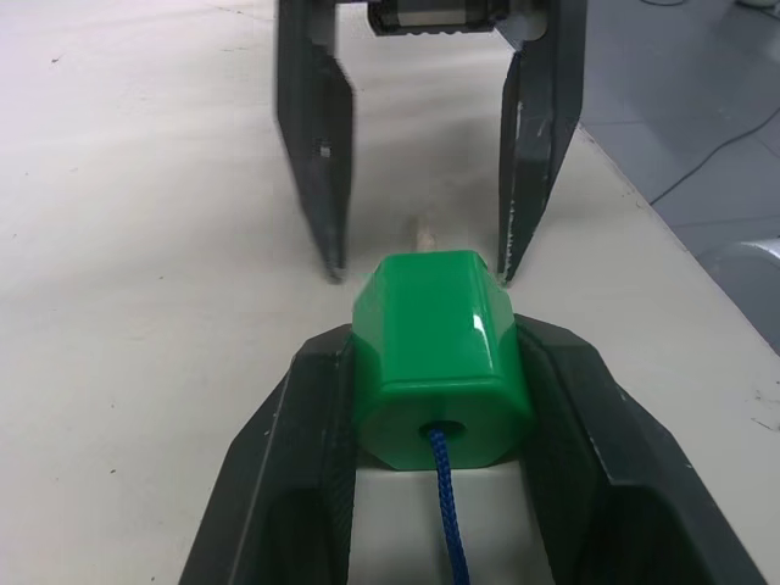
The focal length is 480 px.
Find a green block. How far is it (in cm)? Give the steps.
Location: (439, 355)
Edge pixels: (355, 363), (519, 357)
Size in pixels = sqrt((519 - 355)**2 + (363 - 357)**2) = 164 px
Actual size ~ 2.8 cm
Depth = focal length * actual size / size in pixels = 480 * 2.8 / 164 = 8.2 cm
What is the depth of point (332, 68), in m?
0.115
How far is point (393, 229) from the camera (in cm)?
13.0
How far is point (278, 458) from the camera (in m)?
0.061
